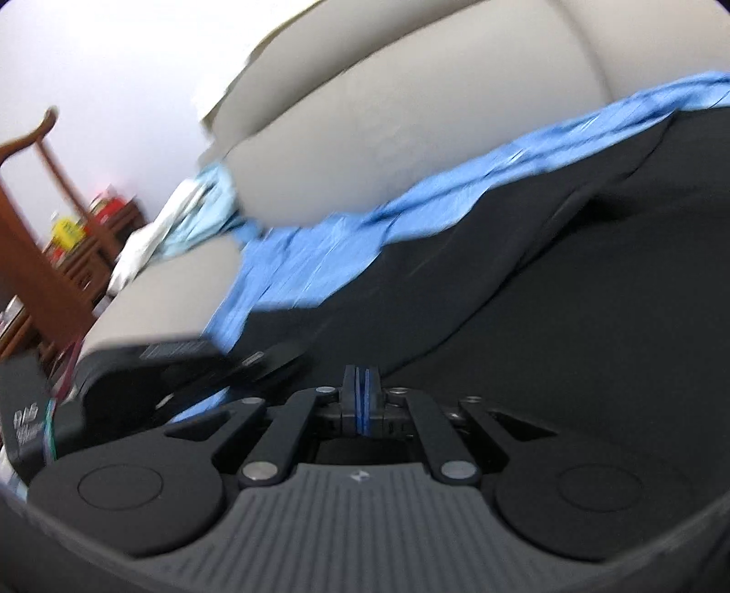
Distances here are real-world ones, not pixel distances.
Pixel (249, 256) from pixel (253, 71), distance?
362mm

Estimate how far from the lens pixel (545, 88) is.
361mm

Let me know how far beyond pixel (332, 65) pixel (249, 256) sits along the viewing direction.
126mm

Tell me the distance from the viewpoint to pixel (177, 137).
892mm

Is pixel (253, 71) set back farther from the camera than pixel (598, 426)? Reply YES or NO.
YES

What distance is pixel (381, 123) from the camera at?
465mm

